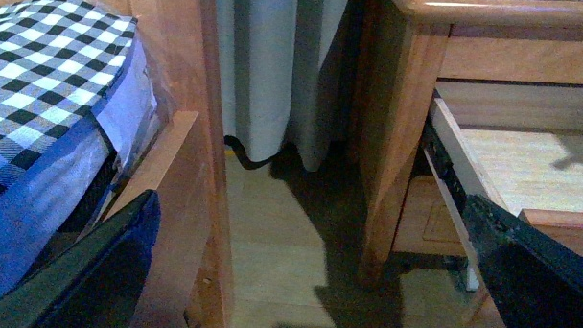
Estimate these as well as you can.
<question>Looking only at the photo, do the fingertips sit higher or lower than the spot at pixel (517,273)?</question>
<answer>Higher.</answer>
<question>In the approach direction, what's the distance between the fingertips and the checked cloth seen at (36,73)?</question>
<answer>5.9 in.</answer>
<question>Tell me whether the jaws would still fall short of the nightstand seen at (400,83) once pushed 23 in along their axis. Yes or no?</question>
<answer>No.</answer>
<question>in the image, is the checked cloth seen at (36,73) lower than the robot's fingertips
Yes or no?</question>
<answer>No.</answer>
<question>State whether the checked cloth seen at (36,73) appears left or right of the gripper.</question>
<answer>Left.</answer>
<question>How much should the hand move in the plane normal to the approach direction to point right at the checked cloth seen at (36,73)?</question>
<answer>6.4 in left, 0.9 in down.</answer>
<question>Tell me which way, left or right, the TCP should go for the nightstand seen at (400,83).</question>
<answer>Right.</answer>
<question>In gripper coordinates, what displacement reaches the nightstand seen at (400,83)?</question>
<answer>5.4 in right, 4.3 in down, 13.0 in forward.</answer>
